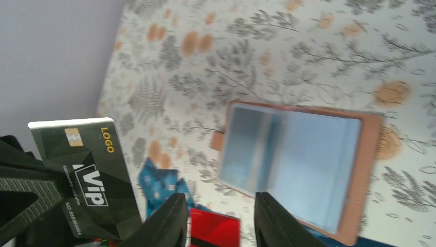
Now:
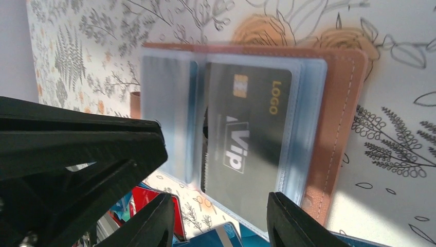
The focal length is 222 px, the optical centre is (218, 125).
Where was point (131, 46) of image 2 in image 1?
[220, 105]
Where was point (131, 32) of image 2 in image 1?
[222, 96]
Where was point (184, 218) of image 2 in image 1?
[243, 237]
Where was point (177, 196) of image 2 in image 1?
[239, 219]
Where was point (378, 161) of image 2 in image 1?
[400, 201]
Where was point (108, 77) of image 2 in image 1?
[189, 121]
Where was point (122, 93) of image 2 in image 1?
[200, 135]
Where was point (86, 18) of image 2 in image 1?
[179, 77]
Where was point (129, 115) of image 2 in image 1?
[205, 151]
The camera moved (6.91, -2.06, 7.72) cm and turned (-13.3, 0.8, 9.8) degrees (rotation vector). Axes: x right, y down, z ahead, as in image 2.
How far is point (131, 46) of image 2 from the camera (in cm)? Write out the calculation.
Same point in image 1: (220, 105)
Lens distortion: small
Corrected for the turn = (220, 105) rotated by (13.3, -0.8, -9.8) degrees = (209, 51)
Disparity in x = 209 - 131 = 78 px
Pixels from centre = 209 - 218 = -9 px
Depth = (focal length * move right - pixels from centre * move ahead) / disparity = (222 * 6.91 - (-9) * 7.72) / 78 = (1534.02 - (-69.48)) / 78 = 1603.5 / 78 = 20.6 cm
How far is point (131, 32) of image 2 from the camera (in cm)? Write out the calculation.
Same point in image 1: (222, 96)
Lens distortion: small
Corrected for the turn = (222, 96) rotated by (13.3, -0.8, -9.8) degrees = (209, 41)
Disparity in x = 209 - 131 = 78 px
Pixels from centre = 209 - 218 = -9 px
Depth = (focal length * move right - pixels from centre * move ahead) / disparity = (222 * 6.91 - (-9) * 7.72) / 78 = (1534.02 - (-69.48)) / 78 = 1603.5 / 78 = 20.6 cm
